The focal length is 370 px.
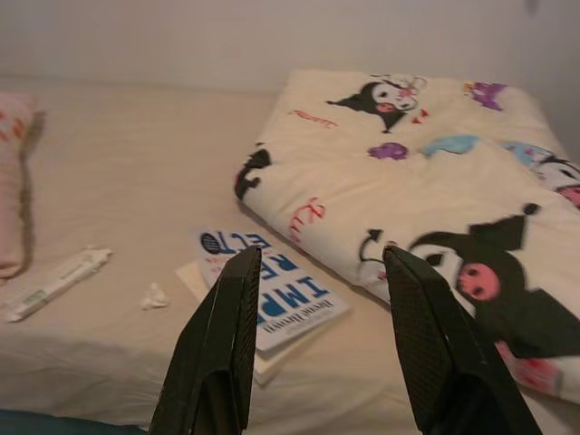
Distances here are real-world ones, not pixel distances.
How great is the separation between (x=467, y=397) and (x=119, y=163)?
2.740 feet

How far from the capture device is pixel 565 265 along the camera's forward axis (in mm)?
371

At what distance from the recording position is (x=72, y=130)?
889mm

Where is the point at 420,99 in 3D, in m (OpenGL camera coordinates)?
(0.304, 0.273, -0.876)

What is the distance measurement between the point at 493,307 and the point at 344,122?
543mm

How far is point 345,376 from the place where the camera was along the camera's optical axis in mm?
397

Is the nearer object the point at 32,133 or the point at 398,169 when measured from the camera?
the point at 398,169

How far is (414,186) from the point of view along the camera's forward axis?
51.8 centimetres

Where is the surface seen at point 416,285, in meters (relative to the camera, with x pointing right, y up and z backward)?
(0.028, -0.016, -0.084)

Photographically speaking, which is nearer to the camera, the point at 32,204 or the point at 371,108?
the point at 32,204

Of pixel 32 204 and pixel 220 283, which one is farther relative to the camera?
pixel 32 204

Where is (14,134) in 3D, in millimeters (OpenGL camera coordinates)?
(-586, 166, -767)

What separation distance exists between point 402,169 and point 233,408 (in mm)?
539

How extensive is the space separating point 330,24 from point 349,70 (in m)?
0.12

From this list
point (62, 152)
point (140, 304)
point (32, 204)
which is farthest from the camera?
point (62, 152)

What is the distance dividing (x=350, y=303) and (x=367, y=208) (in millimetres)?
125

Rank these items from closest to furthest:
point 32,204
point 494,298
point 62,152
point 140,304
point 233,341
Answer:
1. point 233,341
2. point 494,298
3. point 140,304
4. point 32,204
5. point 62,152

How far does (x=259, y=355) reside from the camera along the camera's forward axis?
39.8cm

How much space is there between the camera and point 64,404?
0.50 m

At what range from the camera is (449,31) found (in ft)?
2.91

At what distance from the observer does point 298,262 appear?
1.722 ft

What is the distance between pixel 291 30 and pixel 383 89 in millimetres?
287

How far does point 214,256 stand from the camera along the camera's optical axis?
1.577 ft
